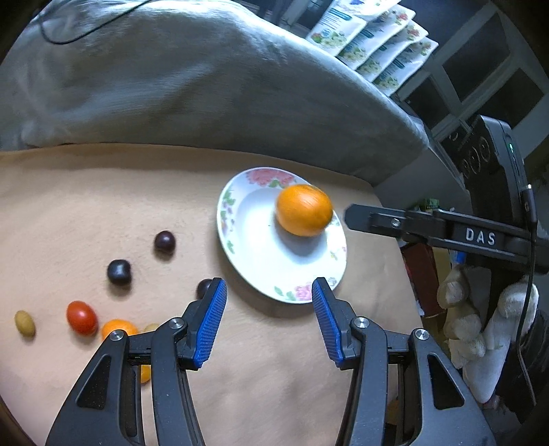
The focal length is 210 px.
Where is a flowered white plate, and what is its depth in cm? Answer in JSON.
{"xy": [281, 263], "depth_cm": 24.8}
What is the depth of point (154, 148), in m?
0.228
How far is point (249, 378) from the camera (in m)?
0.172
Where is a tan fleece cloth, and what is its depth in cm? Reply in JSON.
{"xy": [271, 353], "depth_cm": 19.5}
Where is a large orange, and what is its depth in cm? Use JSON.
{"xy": [304, 208], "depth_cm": 23.6}
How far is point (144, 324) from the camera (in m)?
0.155
